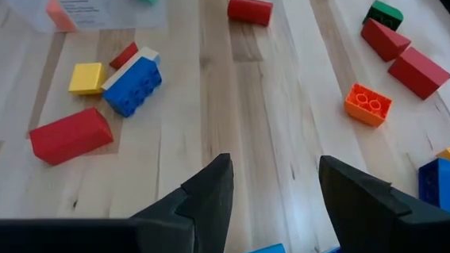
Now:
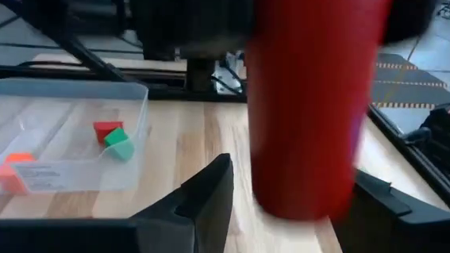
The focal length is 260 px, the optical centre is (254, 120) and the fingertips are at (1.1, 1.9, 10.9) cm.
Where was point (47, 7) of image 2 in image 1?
out of view
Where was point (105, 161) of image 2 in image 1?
[134, 2]
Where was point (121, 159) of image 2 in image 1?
[148, 1]
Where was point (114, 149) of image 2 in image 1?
out of view
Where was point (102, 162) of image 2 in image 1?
[132, 3]
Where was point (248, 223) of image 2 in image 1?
[268, 50]
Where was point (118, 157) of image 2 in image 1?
out of view
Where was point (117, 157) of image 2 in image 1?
out of view
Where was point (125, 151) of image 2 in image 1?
out of view
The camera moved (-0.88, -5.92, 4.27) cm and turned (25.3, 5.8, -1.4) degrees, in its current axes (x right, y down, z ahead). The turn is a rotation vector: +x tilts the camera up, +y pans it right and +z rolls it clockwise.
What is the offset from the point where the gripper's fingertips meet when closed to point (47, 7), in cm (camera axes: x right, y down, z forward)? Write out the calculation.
In image 1: out of view, so can't triangulate
Depth by eye ≈ 10.5 cm
Right of the camera ≈ -8.5 cm
Down from the camera ≈ -4.7 cm
From the fingertips = (right, down, depth) - fingertips = (-8.5, -4.7, 10.5) - (1.1, 1.9, 10.9) = (-9.6, -6.6, -0.4) cm
Between the fingers? no
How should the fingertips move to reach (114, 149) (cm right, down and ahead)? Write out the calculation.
In image 1: out of view, so can't triangulate
Depth by eye ≈ 29.8 cm
Right of the camera ≈ -16.2 cm
Down from the camera ≈ 3.4 cm
From the fingertips = (right, down, depth) - fingertips = (-16.2, 3.4, 29.8) - (1.1, 1.9, 10.9) = (-17.3, 1.5, 18.9) cm
Between the fingers? no
